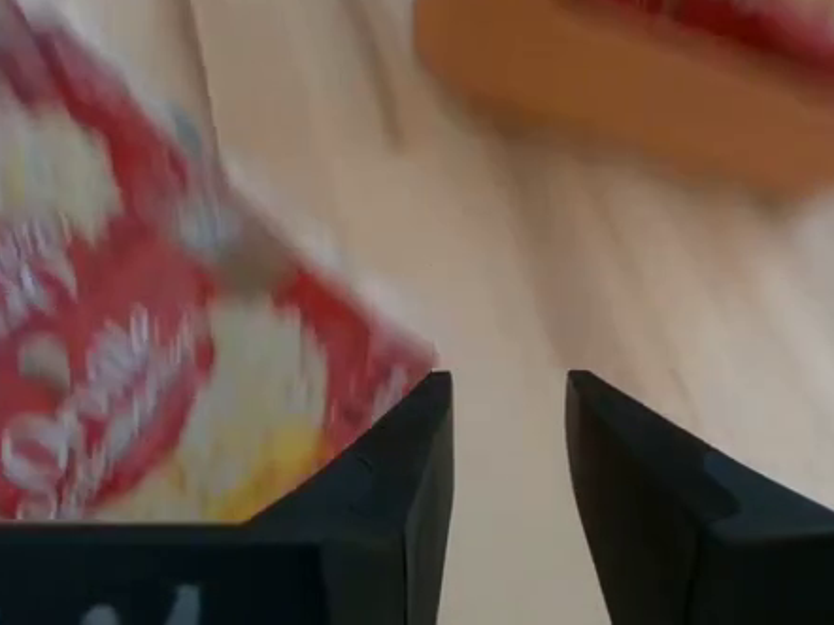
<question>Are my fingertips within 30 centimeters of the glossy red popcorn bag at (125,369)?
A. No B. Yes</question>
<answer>B.</answer>
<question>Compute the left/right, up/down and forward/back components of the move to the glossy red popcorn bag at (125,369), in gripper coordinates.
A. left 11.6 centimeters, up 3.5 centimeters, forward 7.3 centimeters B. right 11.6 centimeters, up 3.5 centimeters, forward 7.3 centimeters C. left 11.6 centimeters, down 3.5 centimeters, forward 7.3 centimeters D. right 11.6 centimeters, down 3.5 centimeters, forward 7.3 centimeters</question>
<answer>C.</answer>
